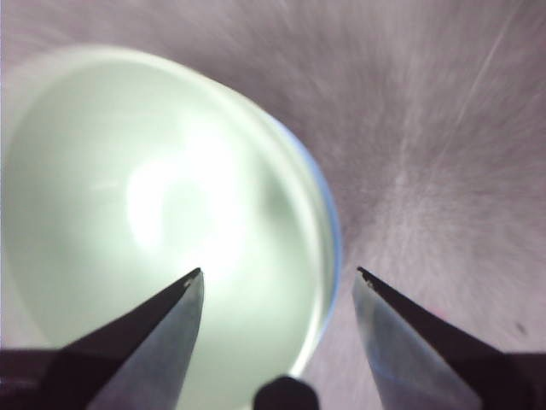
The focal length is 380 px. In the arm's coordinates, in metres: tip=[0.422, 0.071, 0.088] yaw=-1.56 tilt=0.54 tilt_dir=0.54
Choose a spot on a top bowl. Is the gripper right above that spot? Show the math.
Top bowl: at (145, 174)
Going straight down, the gripper lands at: (306, 269)
Offset right in the picture ≈ -0.090 m
Offset up in the picture ≈ 0.047 m
Picture right, in the arm's axes = (cos(yaw), sin(yaw)) = (cos(-1.56), sin(-1.56)) = (0.011, -1.000)
Picture up, in the arm's axes = (-sin(yaw), cos(yaw)) = (1.000, 0.011)
Move = offset right · picture right + offset up · picture up = -0.090 · (0.011, -1.000) + 0.047 · (1.000, 0.011) = (0.046, 0.091) m
Goal = tip + move = (0.422, 0.071) + (0.046, 0.091) = (0.468, 0.162) m
Length of the move = √(0.046² + 0.091²) = 0.102 m
Lined up (within 0.02 m)? 0.102 ≥ 0.02, so no
